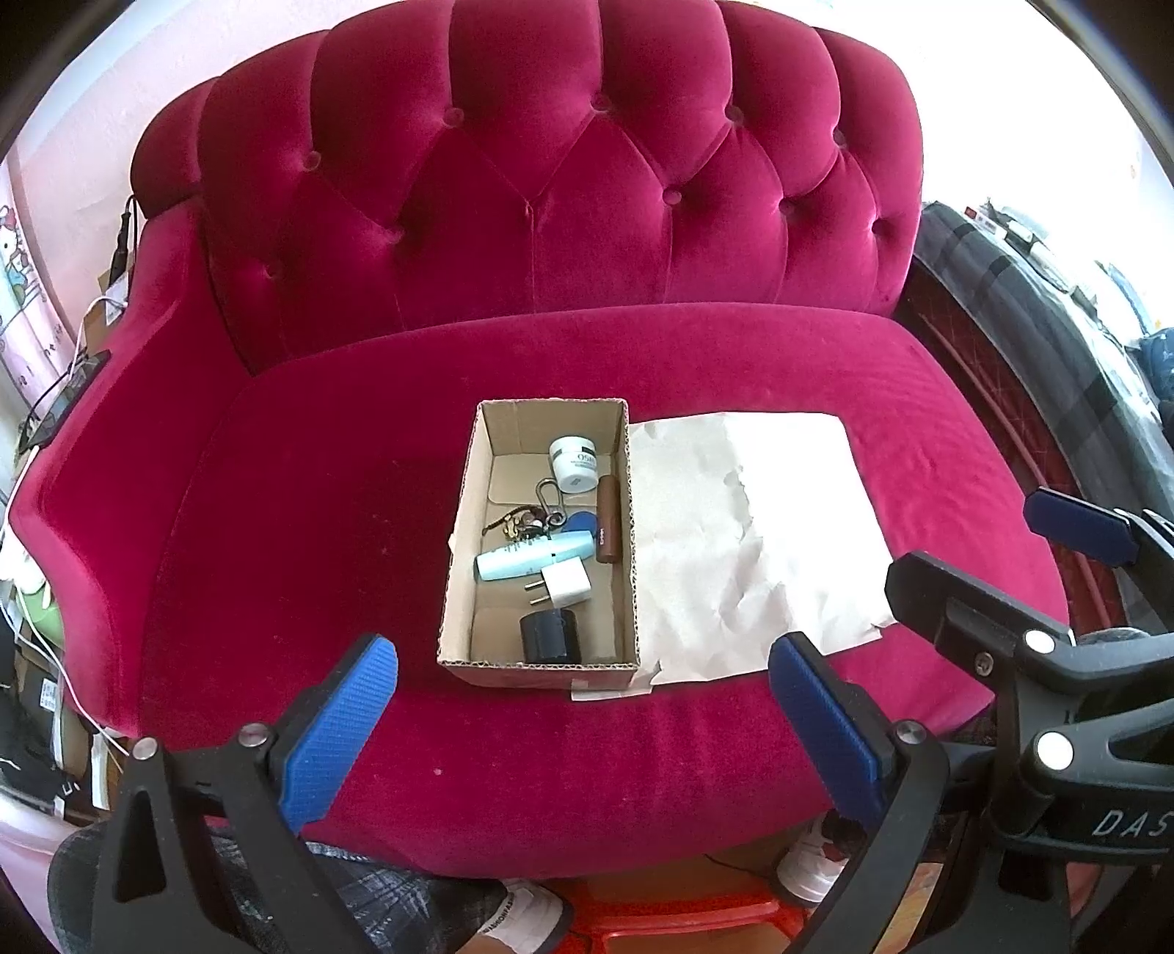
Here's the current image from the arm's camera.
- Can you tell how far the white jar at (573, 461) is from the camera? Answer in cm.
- 33.6 cm.
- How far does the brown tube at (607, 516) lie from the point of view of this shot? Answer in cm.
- 33.2 cm.
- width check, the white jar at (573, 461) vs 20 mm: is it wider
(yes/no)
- Yes.
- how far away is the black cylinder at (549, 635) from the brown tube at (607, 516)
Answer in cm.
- 10.5 cm.
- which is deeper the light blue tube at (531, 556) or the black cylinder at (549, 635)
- The light blue tube.
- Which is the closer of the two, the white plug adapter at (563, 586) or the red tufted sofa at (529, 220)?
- The white plug adapter.
